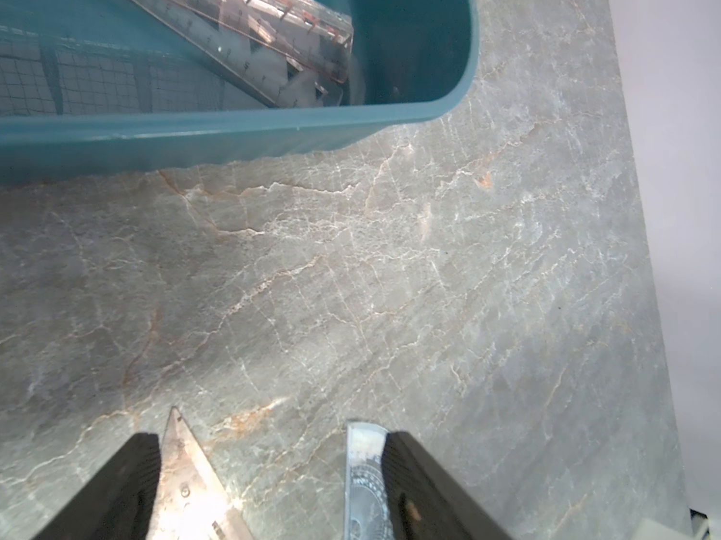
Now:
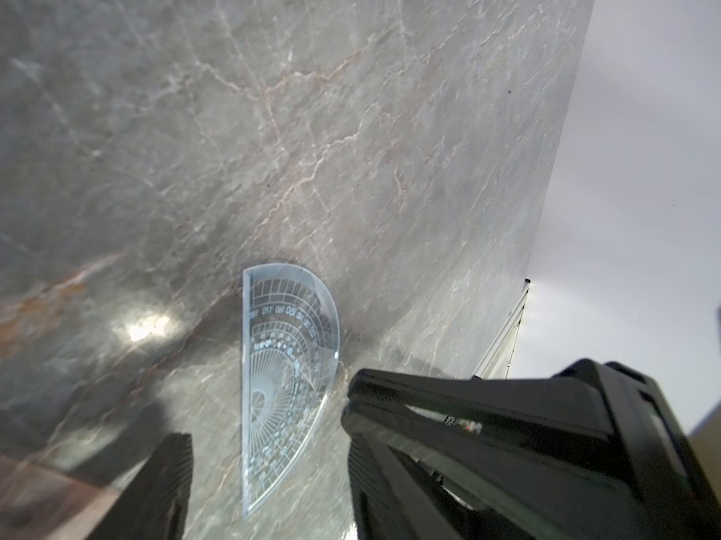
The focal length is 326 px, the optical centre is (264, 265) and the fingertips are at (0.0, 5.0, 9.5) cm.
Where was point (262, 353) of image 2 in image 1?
[358, 488]
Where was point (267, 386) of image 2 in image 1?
[360, 517]
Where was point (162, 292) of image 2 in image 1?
[302, 422]
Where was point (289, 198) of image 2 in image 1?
[373, 378]
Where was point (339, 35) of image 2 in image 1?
[400, 293]
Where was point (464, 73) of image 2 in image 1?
[502, 300]
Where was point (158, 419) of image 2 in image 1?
[290, 509]
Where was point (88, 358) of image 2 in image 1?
[266, 451]
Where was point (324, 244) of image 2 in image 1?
[399, 412]
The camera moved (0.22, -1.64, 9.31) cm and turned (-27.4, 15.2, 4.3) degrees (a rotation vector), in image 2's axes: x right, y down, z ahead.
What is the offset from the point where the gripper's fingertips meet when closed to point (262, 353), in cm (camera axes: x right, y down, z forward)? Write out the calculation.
Match in image 1: (358, 488)
Lens distortion: small, but non-square pixels can throw off triangulation
Depth by eye ~ 12.0 cm
Right of the camera = (x - centre x) * depth / focal length = (262 - 264) * 12.0 / 326 = -0.1 cm
Down from the camera = (y - centre y) * depth / focal length = (353 - 265) * 12.0 / 326 = 3.2 cm
From the fingertips = (right, down, depth) - fingertips = (-0.1, 3.2, 12.0) - (0.0, 5.0, 9.5) = (-0.1, -1.8, 2.5) cm
Would the fingertips close on that exact spot? no
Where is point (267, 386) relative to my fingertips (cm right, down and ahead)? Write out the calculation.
Match in image 1: (360, 517)
Lens distortion: small, but non-square pixels can throw off triangulation
Depth by eye ~ 12.6 cm
Right of the camera ~ 0.1 cm
Down from the camera ~ 4.4 cm
From the fingertips = (right, down, depth) - fingertips = (0.1, 4.4, 12.6) - (0.0, 5.0, 9.5) = (0.1, -0.6, 3.1) cm
Would the fingertips close on that exact spot? no
